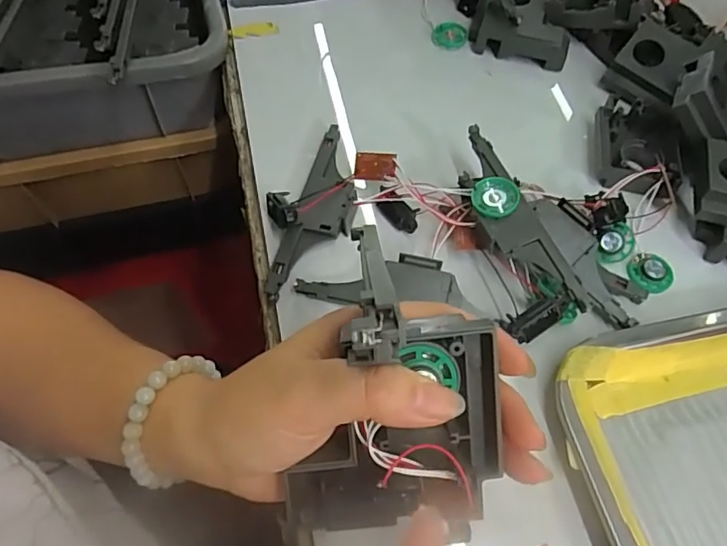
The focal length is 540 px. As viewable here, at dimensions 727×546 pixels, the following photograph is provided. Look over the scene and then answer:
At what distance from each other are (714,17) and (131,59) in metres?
0.500

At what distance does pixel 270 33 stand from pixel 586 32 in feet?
0.885

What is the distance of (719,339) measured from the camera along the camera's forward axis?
0.310 m

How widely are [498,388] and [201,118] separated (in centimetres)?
38.5

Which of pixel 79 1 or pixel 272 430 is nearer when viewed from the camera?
pixel 272 430

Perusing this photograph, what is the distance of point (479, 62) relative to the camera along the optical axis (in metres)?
0.455

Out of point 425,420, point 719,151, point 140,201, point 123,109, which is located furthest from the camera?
point 140,201

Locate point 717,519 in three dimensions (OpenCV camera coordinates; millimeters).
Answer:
(182, 126, 271)

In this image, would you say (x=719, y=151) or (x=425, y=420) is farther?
(x=719, y=151)

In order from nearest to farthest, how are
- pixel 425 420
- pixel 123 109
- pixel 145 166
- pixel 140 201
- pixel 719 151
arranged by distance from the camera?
pixel 425 420 → pixel 719 151 → pixel 123 109 → pixel 145 166 → pixel 140 201

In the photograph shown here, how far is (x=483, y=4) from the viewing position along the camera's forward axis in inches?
18.22

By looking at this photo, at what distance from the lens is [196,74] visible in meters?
0.424

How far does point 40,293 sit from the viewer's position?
30.5 cm

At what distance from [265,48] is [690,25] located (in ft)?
1.218

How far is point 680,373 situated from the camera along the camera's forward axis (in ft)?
1.012

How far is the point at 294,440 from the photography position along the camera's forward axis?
189 mm

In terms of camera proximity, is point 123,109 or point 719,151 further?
point 123,109

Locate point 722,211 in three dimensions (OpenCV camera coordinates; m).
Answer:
(0.230, -0.040, 0.334)

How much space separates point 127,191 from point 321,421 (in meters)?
0.416

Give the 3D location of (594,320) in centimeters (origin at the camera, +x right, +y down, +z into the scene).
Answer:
(14.1, 2.9, 32.2)

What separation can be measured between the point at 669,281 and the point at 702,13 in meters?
0.295

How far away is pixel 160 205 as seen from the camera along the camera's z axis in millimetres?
561

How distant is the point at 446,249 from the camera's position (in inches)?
13.49
